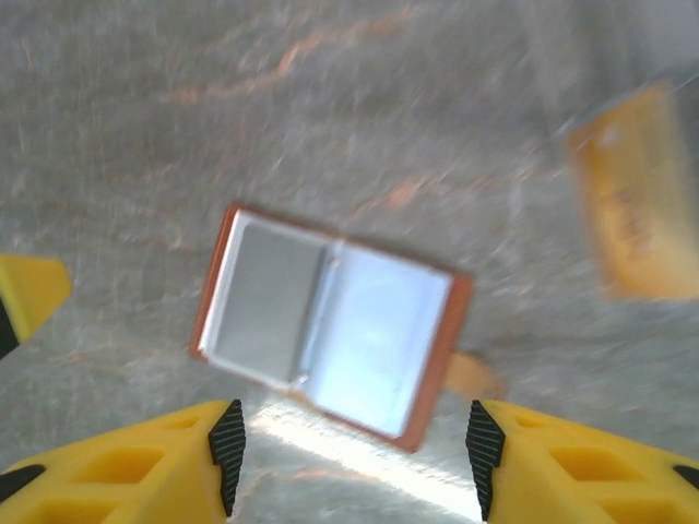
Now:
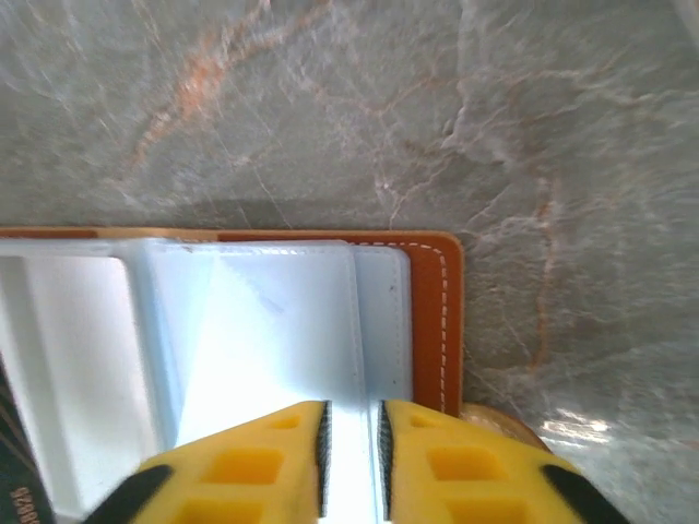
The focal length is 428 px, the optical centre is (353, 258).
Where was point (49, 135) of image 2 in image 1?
[312, 188]
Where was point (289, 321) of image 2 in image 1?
[409, 302]
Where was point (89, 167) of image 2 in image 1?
[326, 208]
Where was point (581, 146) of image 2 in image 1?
[542, 269]
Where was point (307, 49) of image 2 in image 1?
[451, 200]
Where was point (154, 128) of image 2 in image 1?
[367, 205]
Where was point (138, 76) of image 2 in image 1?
[371, 182]
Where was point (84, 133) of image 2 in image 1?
[332, 194]
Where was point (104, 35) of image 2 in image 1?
[362, 160]
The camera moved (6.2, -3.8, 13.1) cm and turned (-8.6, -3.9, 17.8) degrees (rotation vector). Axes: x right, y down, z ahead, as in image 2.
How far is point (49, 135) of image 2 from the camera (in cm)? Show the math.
Same point in image 1: (312, 188)
Lens distortion: small
Corrected for the turn = (312, 188) rotated by (8.6, 3.9, -17.8) degrees = (310, 134)
Parallax in x = 310 - 49 = 261 px
Pixels from centre = 310 - 353 = -43 px
Depth = (focal length * move right - pixels from centre * move ahead) / parallax = (428 * 6.2 - (-43) * 13.1) / 261 = (2653.6 - (-563.3)) / 261 = 3216.9 / 261 = 12.3 cm
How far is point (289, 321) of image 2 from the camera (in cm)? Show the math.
Same point in image 1: (409, 302)
Lens distortion: small
Corrected for the turn = (409, 302) rotated by (8.6, 3.9, -17.8) degrees = (439, 215)
Parallax in x = 439 - 289 = 150 px
Pixels from centre = 439 - 353 = 86 px
Depth = (focal length * move right - pixels from centre * move ahead) / parallax = (428 * 6.2 - 86 * 13.1) / 150 = (2653.6 - 1126.6) / 150 = 1527 / 150 = 10.2 cm
